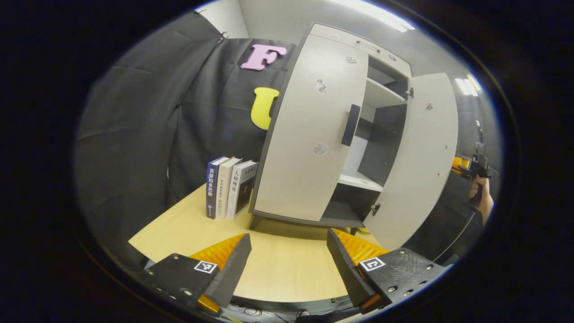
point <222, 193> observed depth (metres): 0.520
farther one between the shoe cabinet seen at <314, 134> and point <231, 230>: point <231, 230>
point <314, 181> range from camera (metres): 0.483
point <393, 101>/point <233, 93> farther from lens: point <233, 93>
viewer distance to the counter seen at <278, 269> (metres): 0.366
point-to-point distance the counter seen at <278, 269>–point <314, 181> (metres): 0.387
